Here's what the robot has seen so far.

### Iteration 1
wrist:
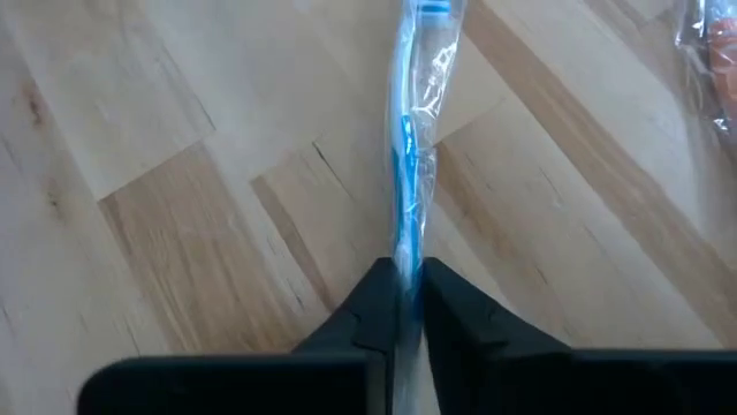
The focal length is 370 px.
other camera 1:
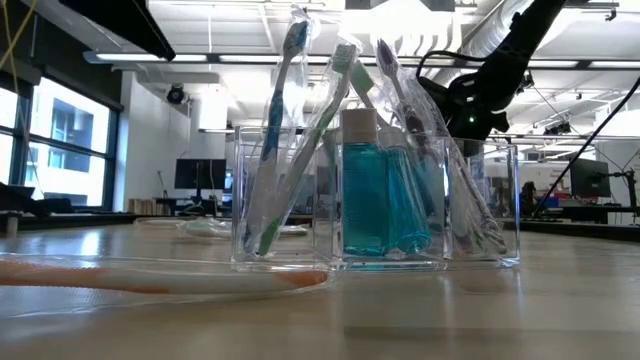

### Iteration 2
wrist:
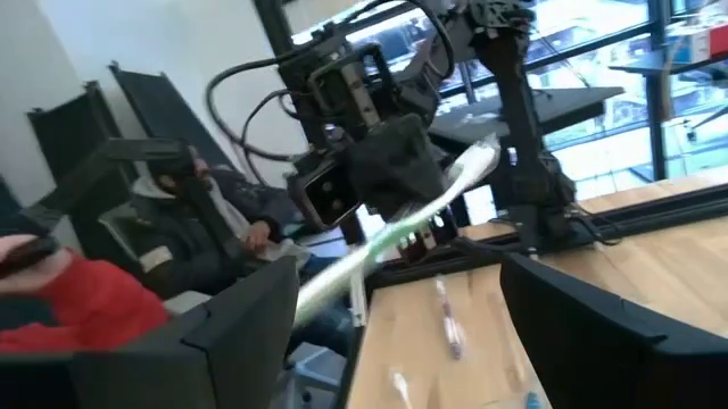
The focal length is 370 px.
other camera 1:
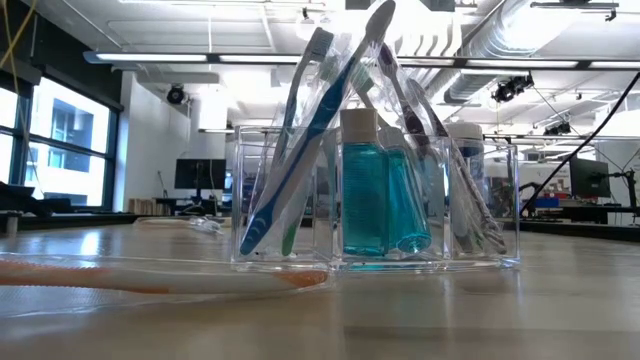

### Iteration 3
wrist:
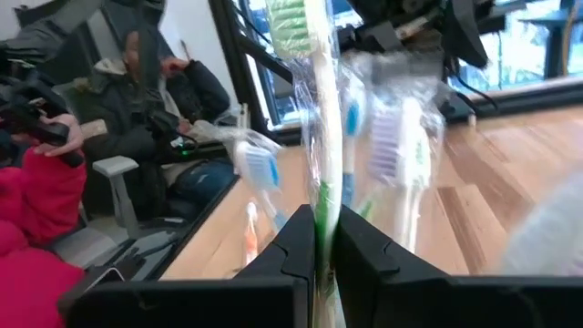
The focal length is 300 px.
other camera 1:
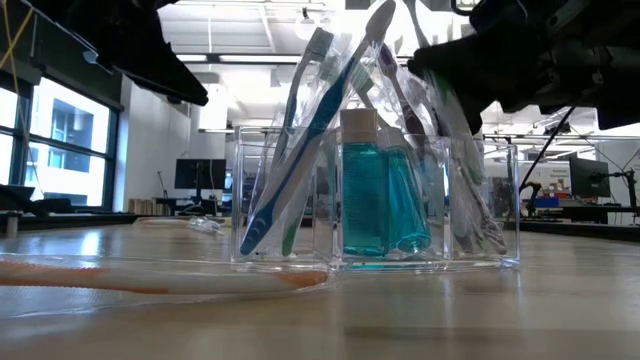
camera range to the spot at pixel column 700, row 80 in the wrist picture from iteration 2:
2724 mm
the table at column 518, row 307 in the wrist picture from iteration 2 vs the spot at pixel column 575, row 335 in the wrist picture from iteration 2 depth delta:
21 mm
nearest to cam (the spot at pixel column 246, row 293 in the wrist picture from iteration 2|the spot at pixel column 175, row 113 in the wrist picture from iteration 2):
The spot at pixel column 246, row 293 in the wrist picture from iteration 2
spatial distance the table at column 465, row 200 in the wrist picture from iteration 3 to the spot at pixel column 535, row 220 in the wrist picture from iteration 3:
69 mm
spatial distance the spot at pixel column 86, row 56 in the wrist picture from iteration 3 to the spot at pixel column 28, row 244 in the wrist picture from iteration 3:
2128 mm
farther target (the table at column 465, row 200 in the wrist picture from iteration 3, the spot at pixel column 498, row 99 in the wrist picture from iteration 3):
The spot at pixel column 498, row 99 in the wrist picture from iteration 3
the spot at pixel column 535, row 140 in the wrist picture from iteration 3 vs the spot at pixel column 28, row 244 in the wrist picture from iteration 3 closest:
The spot at pixel column 535, row 140 in the wrist picture from iteration 3
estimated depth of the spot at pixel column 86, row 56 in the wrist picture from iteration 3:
2220 mm
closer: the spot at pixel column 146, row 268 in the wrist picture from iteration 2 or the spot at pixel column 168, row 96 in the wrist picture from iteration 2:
The spot at pixel column 146, row 268 in the wrist picture from iteration 2
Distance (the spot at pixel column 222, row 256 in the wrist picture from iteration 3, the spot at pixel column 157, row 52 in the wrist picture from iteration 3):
529 mm
